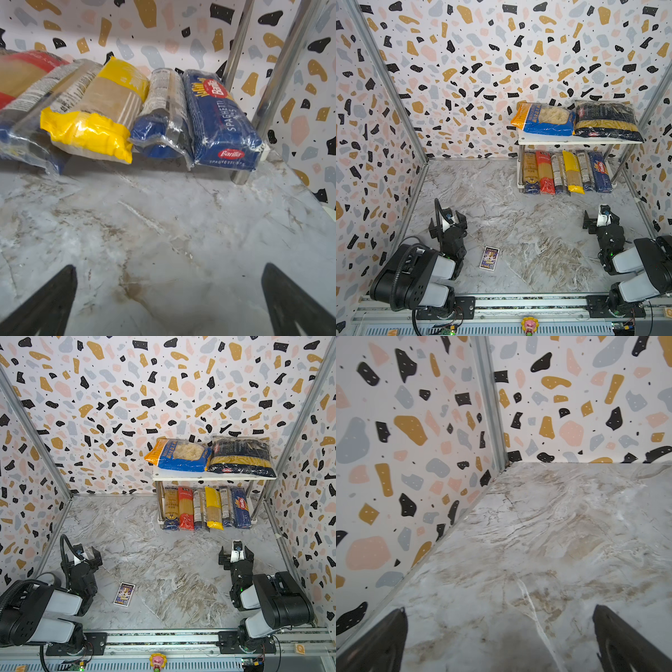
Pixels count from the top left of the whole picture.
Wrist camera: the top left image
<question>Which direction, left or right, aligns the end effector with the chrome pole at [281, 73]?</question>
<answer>right</answer>
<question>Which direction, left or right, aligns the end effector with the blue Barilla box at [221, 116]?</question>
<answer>right</answer>
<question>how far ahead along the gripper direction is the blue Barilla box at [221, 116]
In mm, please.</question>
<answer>roughly 150 mm</answer>
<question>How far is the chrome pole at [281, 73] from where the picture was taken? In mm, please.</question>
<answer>roughly 207 mm</answer>
